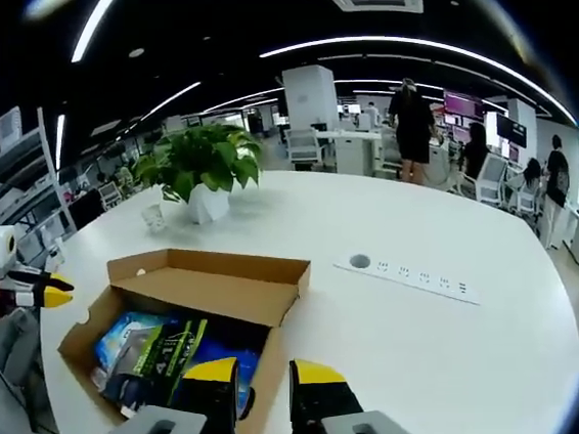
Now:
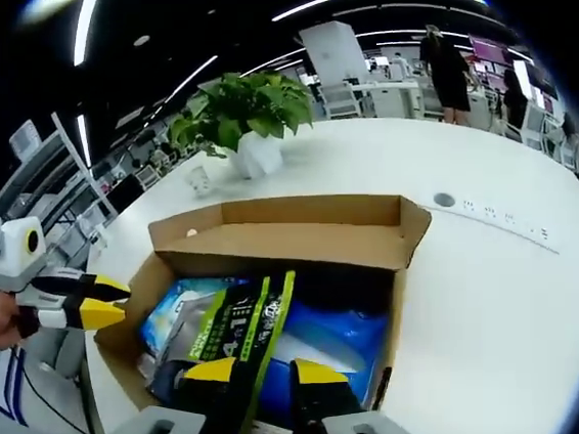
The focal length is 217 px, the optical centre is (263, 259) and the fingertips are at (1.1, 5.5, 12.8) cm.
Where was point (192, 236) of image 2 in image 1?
[141, 276]
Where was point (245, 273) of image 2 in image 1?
[176, 315]
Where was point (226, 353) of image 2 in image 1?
[158, 370]
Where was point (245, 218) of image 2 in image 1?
[184, 264]
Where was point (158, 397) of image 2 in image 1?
[109, 400]
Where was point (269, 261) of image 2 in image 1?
[191, 310]
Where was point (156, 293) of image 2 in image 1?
[108, 319]
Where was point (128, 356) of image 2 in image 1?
[84, 368]
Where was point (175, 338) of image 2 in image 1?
[123, 357]
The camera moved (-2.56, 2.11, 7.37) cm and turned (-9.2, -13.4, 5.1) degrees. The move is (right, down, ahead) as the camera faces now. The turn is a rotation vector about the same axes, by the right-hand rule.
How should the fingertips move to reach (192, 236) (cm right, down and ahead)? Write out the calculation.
Match in image 1: (141, 276)
Lens distortion: too large to triangulate
Depth by eye ≈ 31.5 cm
Right of the camera ≈ -10.7 cm
Down from the camera ≈ -3.4 cm
From the fingertips = (right, down, depth) - fingertips = (-10.7, -3.4, 31.5) - (1.1, 5.5, 12.8) = (-11.8, -8.9, 18.7) cm
Between the fingers? no
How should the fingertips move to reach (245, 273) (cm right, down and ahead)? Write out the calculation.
Match in image 1: (176, 315)
Lens distortion: small
Without the rotation = (176, 315) rotated by (9.2, 13.4, -5.1) degrees = (236, 281)
Parallax in x = 236 - 245 = -9 px, too small to triangulate
Depth by eye ≈ 20.4 cm
Right of the camera = (x - centre x) * depth / focal length = (245 - 263) * 20.4 / 217 = -1.7 cm
Down from the camera = (y - centre y) * depth / focal length = (273 - 259) * 20.4 / 217 = 1.3 cm
From the fingertips = (right, down, depth) - fingertips = (-1.7, 1.3, 20.4) - (1.1, 5.5, 12.8) = (-2.8, -4.2, 7.6) cm
Between the fingers? no
